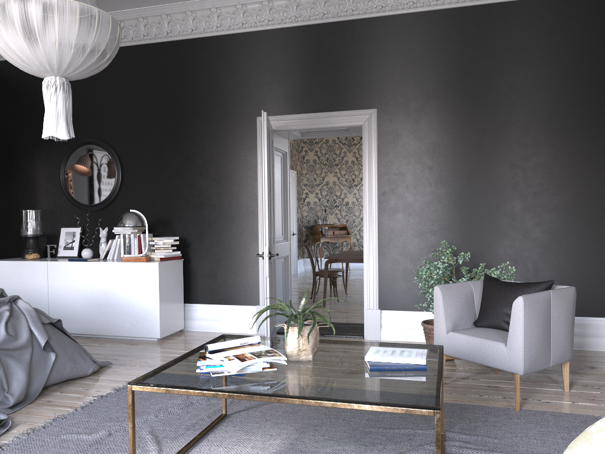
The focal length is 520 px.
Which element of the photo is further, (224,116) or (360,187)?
(360,187)

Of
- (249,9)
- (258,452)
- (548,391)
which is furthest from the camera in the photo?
(249,9)

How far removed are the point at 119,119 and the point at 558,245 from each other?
5279mm

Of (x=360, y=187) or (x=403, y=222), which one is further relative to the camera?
(x=360, y=187)

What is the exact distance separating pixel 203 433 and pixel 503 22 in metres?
4.80

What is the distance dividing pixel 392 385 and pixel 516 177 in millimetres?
3673

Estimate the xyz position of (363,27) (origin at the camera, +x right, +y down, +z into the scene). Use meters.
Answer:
(0.66, -2.29, 5.73)

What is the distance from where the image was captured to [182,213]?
6391 millimetres

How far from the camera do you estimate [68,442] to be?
3167 millimetres

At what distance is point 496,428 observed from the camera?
10.8 ft

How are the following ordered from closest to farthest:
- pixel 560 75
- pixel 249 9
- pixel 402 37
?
pixel 560 75 < pixel 402 37 < pixel 249 9

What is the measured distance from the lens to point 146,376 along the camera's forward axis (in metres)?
2.60

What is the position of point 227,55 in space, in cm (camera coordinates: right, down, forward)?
(-88, -214, 616)

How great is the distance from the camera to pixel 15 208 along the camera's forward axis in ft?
23.2

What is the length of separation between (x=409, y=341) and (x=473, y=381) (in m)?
1.42

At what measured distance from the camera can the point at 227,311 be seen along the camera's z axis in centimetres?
626

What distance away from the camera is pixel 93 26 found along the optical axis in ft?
10.1

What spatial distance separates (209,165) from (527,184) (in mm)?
3545

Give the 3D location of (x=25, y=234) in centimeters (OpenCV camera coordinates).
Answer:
(-353, -3, 667)

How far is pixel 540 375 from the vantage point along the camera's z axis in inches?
174

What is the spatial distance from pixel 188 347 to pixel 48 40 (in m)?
3.44

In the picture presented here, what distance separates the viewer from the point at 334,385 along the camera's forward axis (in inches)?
95.1

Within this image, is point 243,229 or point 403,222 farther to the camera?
point 243,229
